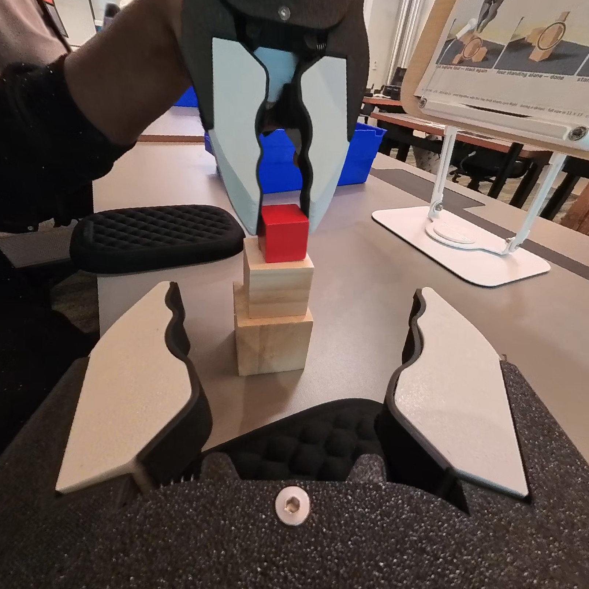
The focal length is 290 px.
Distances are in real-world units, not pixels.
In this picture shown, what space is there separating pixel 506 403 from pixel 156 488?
8.3 centimetres

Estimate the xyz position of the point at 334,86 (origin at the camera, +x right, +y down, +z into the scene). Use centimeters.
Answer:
(2.1, -11.1, 16.1)

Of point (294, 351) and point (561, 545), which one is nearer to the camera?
point (561, 545)

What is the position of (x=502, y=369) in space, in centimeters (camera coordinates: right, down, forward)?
(5.7, 2.1, 8.0)

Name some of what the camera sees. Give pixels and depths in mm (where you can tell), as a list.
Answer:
- red cube (285, 233): 165 mm
- blue bin (355, 156)
- white stand (458, 243): 422 mm
- printed board (534, 26): 313 mm

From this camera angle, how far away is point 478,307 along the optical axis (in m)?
0.32

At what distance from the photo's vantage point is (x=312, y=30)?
152 mm

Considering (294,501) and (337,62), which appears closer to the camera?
(294,501)

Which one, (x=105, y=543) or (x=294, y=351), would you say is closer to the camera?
(x=105, y=543)

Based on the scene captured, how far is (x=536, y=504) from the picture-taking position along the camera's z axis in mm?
52

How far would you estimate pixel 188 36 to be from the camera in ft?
0.46

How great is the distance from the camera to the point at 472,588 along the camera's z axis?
0.04m

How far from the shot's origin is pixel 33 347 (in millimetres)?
232

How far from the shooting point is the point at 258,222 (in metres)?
0.17

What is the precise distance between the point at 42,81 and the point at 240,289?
0.723 feet

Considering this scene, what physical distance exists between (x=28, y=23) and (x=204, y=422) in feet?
3.79

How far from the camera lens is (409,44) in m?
4.86

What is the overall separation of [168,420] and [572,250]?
2.050ft
